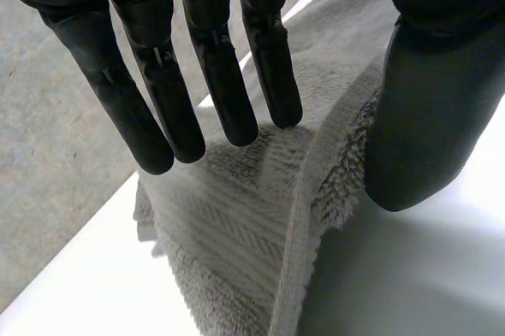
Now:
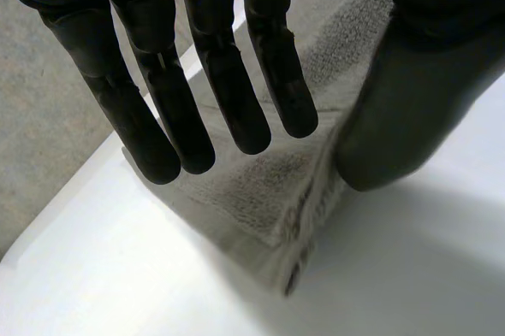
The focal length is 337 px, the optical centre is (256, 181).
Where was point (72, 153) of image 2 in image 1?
[58, 230]
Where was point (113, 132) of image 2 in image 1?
[101, 208]
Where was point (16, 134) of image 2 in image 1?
[0, 213]
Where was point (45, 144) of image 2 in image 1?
[30, 222]
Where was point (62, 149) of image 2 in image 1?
[47, 226]
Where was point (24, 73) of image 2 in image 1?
[14, 153]
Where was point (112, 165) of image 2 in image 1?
[95, 246]
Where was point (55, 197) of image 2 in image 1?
[36, 277]
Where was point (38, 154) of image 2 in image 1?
[21, 233]
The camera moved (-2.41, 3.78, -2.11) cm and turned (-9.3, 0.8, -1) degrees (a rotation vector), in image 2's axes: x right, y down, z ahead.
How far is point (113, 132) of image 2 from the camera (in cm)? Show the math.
In image 1: (101, 208)
Lens distortion: small
Corrected for the turn = (101, 208) rotated by (9.3, -0.8, 1) degrees = (95, 150)
Parallax in x = 95 - 113 = -18 px
Pixels from centre = 95 - 256 = -161 px
Depth = (focal length * move right - pixels from centre * move ahead) / parallax = (337 * (-2.41) - (-161) * (-2.11)) / (-18) = (-812.17 - 339.71) / (-18) = -1151.88 / (-18) = 64.0 cm
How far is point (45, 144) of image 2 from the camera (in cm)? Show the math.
In image 1: (30, 222)
Lens distortion: small
Corrected for the turn = (30, 222) rotated by (9.3, -0.8, 1) degrees = (24, 163)
Parallax in x = 24 - 45 = -21 px
Pixels from centre = 24 - 256 = -232 px
Depth = (focal length * move right - pixels from centre * move ahead) / parallax = (337 * (-2.41) - (-232) * (-2.11)) / (-21) = (-812.17 - 489.52) / (-21) = -1301.69 / (-21) = 62.0 cm
